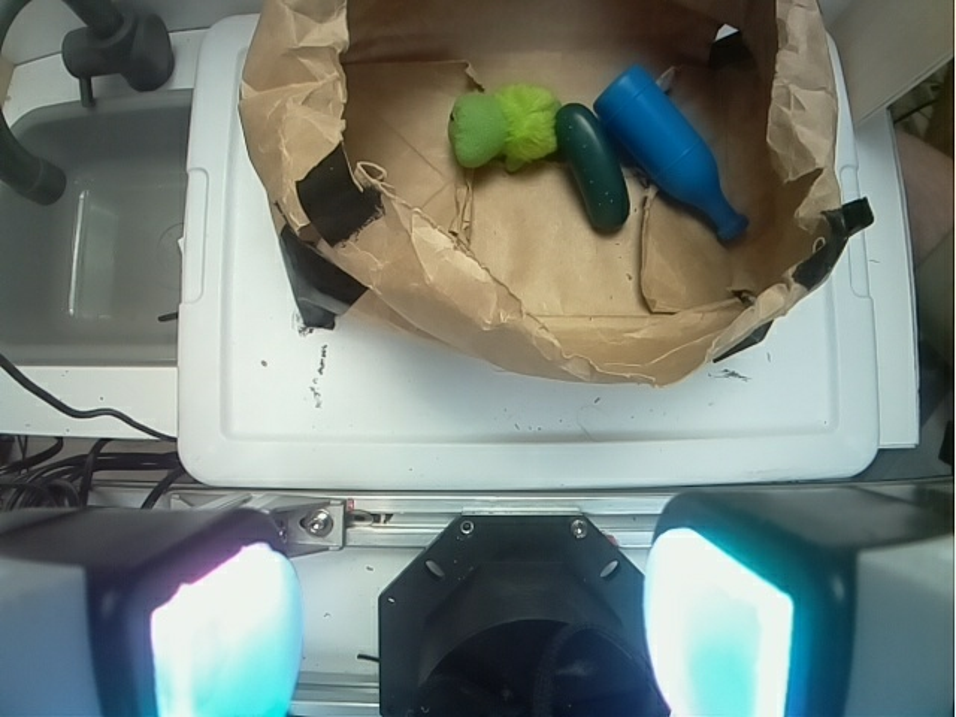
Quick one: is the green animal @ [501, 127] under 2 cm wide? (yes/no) no
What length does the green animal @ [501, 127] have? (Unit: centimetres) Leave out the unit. 5.7
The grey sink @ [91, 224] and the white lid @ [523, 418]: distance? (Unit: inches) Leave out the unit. 14.2
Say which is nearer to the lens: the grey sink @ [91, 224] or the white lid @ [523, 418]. white lid
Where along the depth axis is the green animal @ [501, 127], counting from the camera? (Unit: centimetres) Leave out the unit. 25.7
